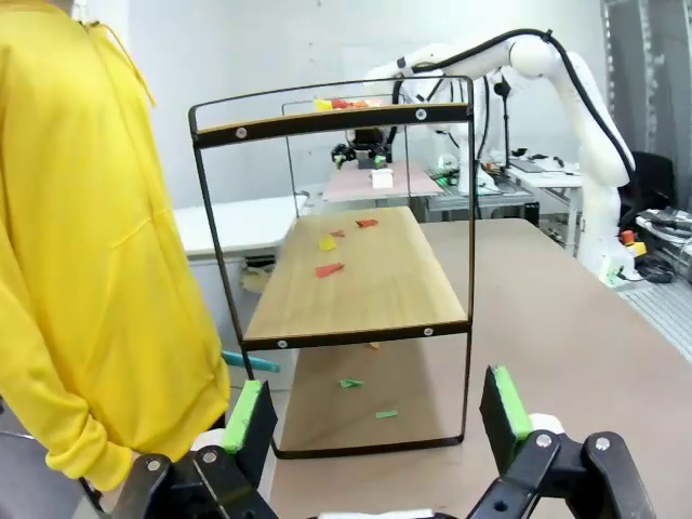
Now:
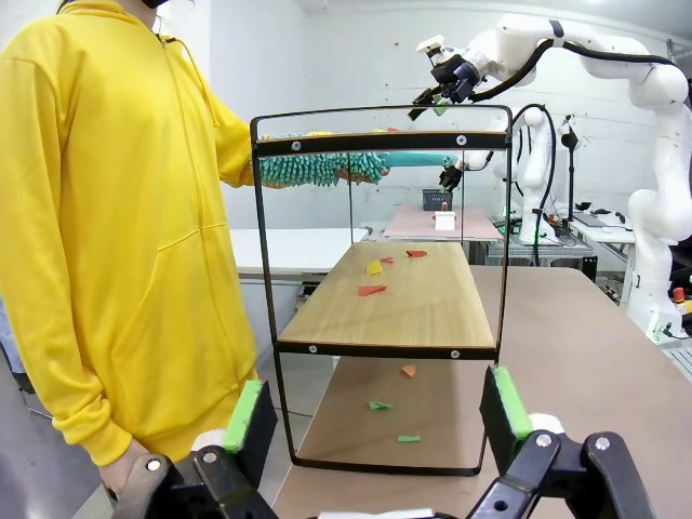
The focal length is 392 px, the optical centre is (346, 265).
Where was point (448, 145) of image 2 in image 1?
[406, 120]
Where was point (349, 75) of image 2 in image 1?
[273, 40]
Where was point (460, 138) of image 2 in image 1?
[419, 113]
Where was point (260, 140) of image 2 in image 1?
[200, 130]
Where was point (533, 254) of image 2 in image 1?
[475, 205]
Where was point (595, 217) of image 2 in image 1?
[532, 163]
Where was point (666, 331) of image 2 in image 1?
[619, 274]
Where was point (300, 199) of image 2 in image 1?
[233, 171]
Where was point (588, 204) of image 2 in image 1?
[524, 150]
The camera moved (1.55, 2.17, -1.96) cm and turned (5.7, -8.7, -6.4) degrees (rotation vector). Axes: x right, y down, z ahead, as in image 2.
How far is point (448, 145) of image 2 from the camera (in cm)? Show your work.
Match in image 1: (406, 120)
Lens distortion: too large to triangulate
Estimated depth ≈ 27.8 cm
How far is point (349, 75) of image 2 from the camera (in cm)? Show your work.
Match in image 1: (273, 40)
Lens distortion: too large to triangulate
Estimated depth ≈ 330.8 cm
